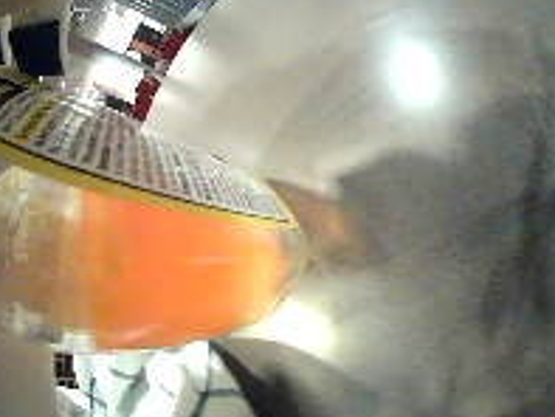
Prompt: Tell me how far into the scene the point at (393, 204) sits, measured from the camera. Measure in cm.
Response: Depth: 7.6cm.

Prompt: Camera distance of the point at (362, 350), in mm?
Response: Around 72mm.

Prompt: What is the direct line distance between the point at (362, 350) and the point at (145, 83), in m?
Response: roughly 2.697m

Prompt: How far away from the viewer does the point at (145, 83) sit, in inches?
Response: Estimated at 72.5in.

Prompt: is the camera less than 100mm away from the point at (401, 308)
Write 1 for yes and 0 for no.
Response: 1

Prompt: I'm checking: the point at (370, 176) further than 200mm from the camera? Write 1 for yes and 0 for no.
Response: 0

